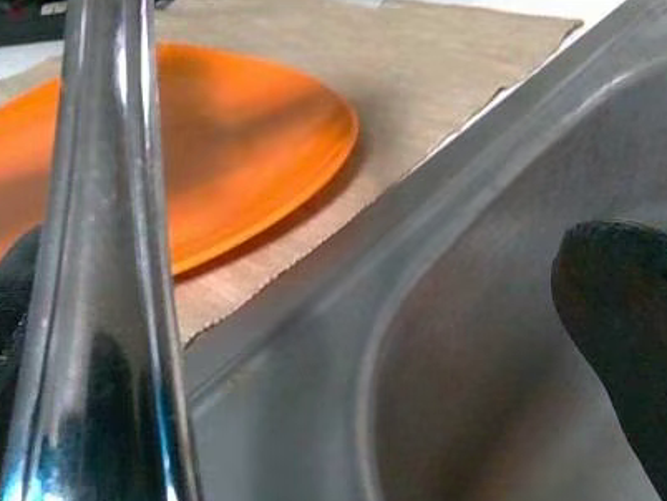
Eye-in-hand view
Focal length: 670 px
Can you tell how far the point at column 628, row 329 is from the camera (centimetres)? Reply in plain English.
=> The point at column 628, row 329 is at a depth of 8.6 centimetres.
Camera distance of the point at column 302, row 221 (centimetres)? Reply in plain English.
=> In this image, the depth of the point at column 302, row 221 is roughly 26.1 centimetres.
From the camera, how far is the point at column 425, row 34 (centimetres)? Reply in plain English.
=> The distance between the lens and the point at column 425, row 34 is 39.9 centimetres.
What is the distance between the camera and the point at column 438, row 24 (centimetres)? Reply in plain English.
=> The point at column 438, row 24 lies at roughly 40.7 centimetres from the camera.
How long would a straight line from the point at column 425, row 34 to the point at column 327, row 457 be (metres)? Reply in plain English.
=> Between the point at column 425, row 34 and the point at column 327, row 457, the distance is 0.294 metres.
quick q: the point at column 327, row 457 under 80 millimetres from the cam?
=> no
